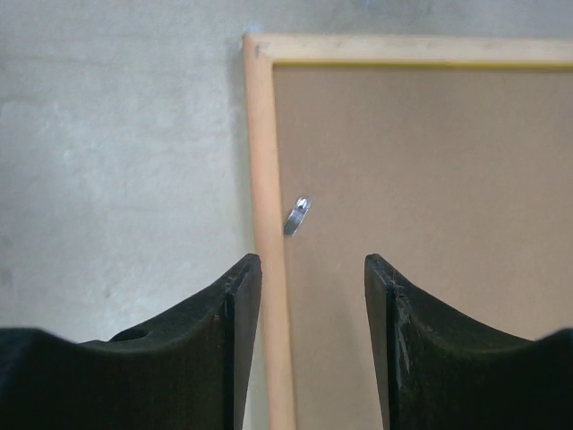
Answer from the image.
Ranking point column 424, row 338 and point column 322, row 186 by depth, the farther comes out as point column 322, row 186.
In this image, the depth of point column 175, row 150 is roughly twenty-two centimetres.
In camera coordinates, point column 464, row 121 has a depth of twenty-four centimetres.
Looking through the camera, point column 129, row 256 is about twenty-two centimetres away.
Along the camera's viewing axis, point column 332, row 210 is twenty-three centimetres out.
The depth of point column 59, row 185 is twenty-two centimetres.
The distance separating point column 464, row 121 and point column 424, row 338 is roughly twenty centimetres.
